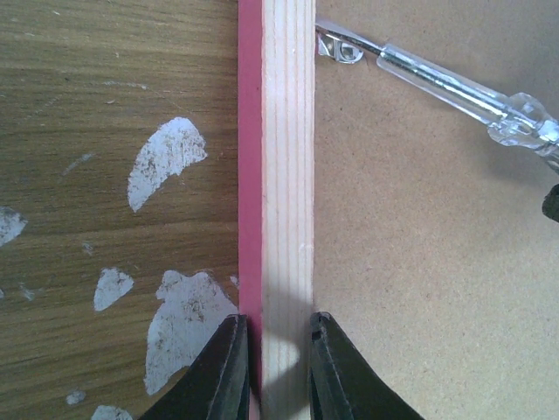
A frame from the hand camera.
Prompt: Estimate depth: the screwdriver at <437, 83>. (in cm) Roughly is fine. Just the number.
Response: 9

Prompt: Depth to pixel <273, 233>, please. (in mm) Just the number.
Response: 82

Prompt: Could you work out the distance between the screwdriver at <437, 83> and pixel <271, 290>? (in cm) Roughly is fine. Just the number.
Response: 7

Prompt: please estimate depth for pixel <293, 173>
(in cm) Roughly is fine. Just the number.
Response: 8

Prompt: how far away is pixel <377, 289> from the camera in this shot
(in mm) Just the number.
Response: 107

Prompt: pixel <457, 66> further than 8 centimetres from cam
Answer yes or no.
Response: yes

